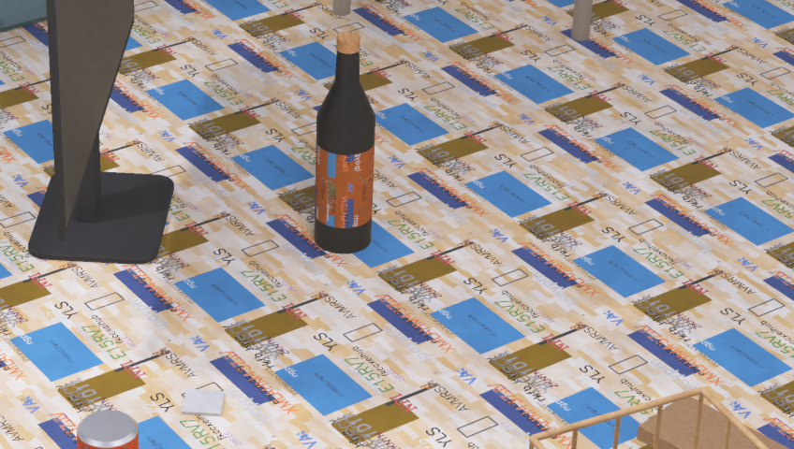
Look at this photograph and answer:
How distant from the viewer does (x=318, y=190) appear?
9.723 feet

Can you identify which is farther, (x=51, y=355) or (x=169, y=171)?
(x=169, y=171)

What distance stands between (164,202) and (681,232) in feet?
2.294

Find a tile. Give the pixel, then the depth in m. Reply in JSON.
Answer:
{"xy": [203, 402], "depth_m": 2.693}

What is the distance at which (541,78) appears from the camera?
3439mm

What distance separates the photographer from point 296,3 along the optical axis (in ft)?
11.900

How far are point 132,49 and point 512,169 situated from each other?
65.7 centimetres

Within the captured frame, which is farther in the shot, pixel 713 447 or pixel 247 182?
pixel 247 182

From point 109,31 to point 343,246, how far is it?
417 millimetres

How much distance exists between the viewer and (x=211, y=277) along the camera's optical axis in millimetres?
2933

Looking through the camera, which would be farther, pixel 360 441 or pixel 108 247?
pixel 108 247

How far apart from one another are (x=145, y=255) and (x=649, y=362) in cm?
66.7

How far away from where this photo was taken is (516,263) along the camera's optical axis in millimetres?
2989

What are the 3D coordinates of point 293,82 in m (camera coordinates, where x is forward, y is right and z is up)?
(3.397, -0.155, 0.212)

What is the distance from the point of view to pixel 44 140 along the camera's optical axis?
3.220 meters

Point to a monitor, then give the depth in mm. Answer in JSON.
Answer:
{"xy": [80, 102], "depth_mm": 2772}

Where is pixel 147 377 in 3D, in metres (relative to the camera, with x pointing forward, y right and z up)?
(2.739, -0.301, -0.184)

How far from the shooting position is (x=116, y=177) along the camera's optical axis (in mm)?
3121

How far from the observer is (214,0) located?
362.5cm
